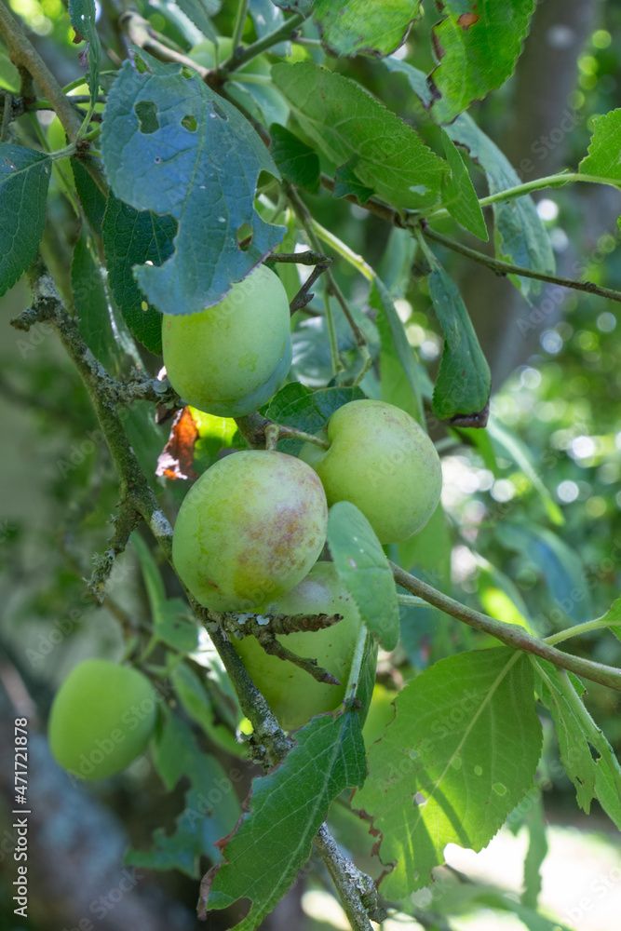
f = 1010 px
Question: What is the distance between the camera and the spot at (x=159, y=230)? Reply in plain English.
Answer: Depth: 27.0 cm.

Question: Find the distance between the plum cluster @ (x=285, y=492) and the camera. Reply in plain English.
Answer: Somewhere near 23.8 cm.

Question: Give me the depth of the green plum @ (x=311, y=644). Reply in plain English.
Answer: The green plum @ (x=311, y=644) sits about 26.4 cm away.

Question: Guess how far the green leaf @ (x=187, y=180) is from the lens. Reply in plain English.
Answer: The camera is 24.6 cm from the green leaf @ (x=187, y=180).

Question: Estimate depth: the spot at (x=571, y=712). Reply in plain English.
Answer: I'd say 26.9 cm.

